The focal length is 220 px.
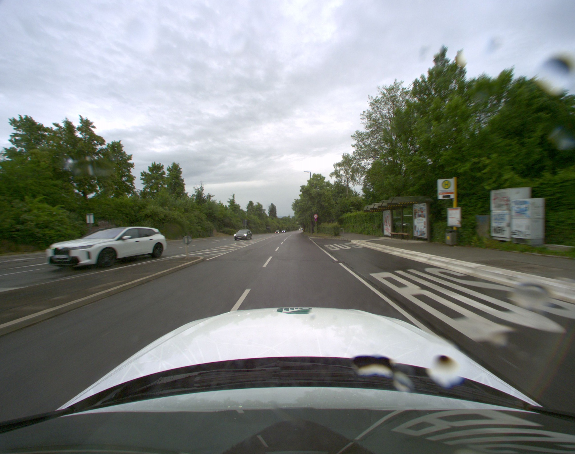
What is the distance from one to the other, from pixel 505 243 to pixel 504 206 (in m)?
1.46

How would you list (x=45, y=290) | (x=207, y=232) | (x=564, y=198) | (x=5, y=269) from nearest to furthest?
1. (x=45, y=290)
2. (x=564, y=198)
3. (x=5, y=269)
4. (x=207, y=232)

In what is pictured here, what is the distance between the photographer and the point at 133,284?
5714mm

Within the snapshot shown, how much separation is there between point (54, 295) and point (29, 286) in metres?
1.76

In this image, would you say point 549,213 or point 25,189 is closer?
point 549,213

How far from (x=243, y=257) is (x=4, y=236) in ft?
52.2

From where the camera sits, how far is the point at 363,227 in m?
24.5

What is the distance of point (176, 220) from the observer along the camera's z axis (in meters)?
31.1

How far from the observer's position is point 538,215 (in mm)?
7554

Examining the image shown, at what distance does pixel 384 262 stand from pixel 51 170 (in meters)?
27.9

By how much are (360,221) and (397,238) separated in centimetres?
980

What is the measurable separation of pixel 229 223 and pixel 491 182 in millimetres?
50368

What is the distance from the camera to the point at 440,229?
464 inches

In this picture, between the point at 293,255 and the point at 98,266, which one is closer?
the point at 98,266

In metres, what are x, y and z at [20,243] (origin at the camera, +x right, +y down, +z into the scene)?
(-17.98, 1.14, 14.28)

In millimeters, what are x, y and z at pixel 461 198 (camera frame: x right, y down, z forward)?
(8364, -1326, 10580)

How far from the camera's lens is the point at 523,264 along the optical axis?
18.9 feet

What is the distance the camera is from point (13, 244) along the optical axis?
13944 millimetres

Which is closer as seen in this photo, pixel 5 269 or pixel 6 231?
pixel 5 269

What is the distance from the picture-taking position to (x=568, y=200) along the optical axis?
712cm

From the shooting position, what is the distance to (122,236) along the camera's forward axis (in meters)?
9.96

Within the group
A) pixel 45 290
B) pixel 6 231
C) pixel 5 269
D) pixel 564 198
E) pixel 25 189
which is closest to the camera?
pixel 45 290

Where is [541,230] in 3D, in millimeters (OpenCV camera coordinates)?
(8847, 178, 7624)
